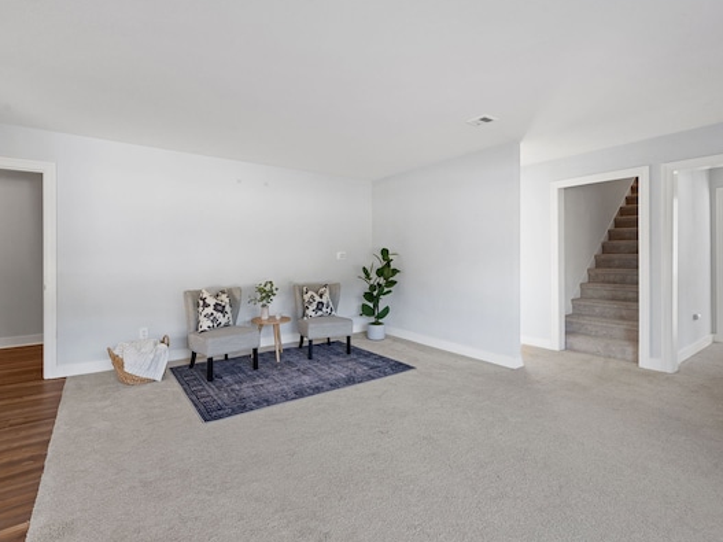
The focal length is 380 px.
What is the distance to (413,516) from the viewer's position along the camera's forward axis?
71.9 inches

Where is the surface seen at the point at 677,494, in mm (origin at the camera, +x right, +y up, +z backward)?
(1609, -1144, -2012)

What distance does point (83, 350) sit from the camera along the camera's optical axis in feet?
12.7

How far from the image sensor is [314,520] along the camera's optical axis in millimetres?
1792

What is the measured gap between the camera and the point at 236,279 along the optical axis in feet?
16.0

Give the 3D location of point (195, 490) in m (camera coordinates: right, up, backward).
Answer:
(-0.88, -1.16, -2.00)

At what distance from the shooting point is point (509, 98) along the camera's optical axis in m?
3.00

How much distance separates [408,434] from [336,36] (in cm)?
253

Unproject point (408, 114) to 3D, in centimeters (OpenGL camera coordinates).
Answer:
(40, 135, -333)

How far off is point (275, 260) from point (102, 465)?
3282 mm

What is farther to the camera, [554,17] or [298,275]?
[298,275]

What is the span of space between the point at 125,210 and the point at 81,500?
3.07 meters

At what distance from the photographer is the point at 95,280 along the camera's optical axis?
3.94m

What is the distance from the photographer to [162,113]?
3.22 metres

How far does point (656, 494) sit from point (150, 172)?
16.4 feet

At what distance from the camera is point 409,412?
120 inches

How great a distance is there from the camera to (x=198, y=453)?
7.80ft

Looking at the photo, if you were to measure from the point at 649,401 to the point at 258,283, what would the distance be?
168 inches

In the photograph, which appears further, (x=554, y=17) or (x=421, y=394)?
(x=421, y=394)

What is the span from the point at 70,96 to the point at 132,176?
1333mm

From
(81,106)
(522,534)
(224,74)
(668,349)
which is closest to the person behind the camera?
(522,534)

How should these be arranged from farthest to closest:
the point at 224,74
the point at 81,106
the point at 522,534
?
the point at 81,106 → the point at 224,74 → the point at 522,534

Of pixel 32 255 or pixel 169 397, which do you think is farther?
pixel 32 255
